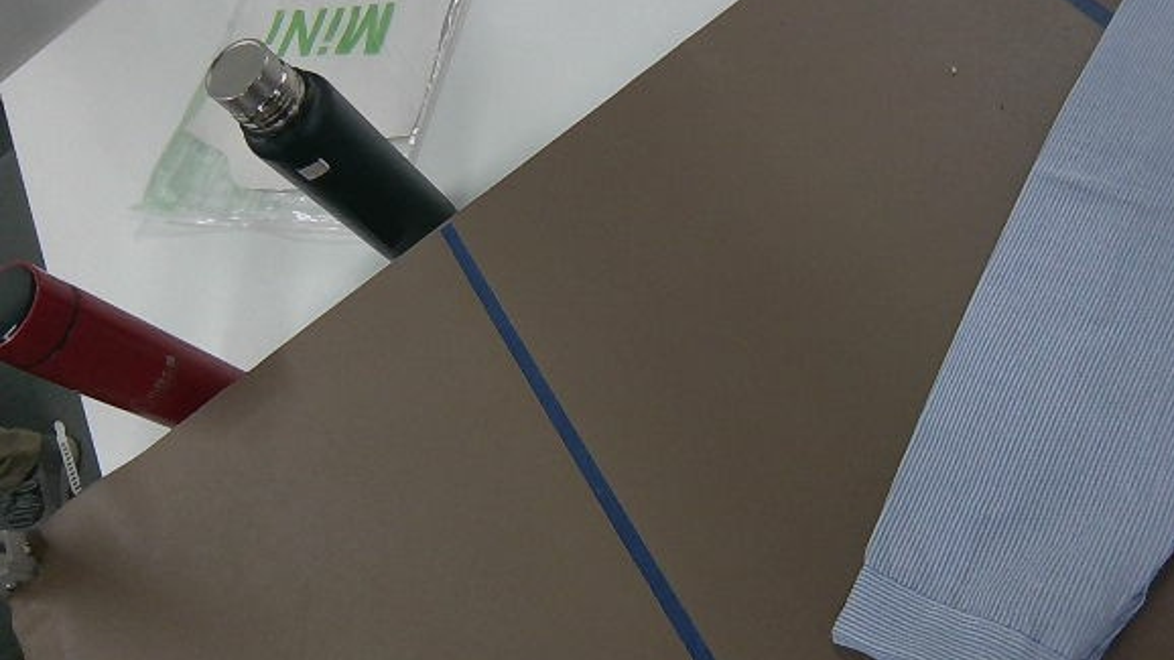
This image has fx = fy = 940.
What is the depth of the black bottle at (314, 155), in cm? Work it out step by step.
Physical size ≈ 6.6 cm
Edges: (291, 180), (357, 111)
Apparent size = √((357 - 291)² + (180 - 111)²) = 95 px
Depth = focal length · physical size / apparent size = 940 · 6.6 / 95 = 65.3 cm
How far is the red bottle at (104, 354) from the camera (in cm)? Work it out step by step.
Physical size ≈ 6.0 cm
Edges: (85, 393), (125, 313)
Apparent size = √((125 - 85)² + (393 - 313)²) = 89 px
Depth = focal length · physical size / apparent size = 940 · 6.0 / 89 = 63.4 cm
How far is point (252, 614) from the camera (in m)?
0.593
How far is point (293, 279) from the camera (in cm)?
82.7
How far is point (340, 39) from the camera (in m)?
0.917
